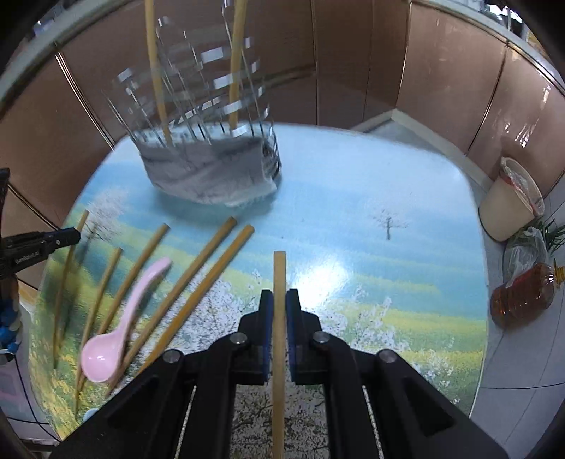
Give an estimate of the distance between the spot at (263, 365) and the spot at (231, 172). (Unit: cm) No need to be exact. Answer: 14 cm
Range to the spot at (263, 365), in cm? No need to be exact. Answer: 7 cm
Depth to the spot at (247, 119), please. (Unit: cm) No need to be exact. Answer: 14 cm
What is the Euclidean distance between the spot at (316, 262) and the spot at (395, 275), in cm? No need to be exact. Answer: 7 cm
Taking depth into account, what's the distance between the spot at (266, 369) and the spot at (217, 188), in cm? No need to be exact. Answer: 15 cm
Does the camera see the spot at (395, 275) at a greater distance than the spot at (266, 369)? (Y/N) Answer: Y
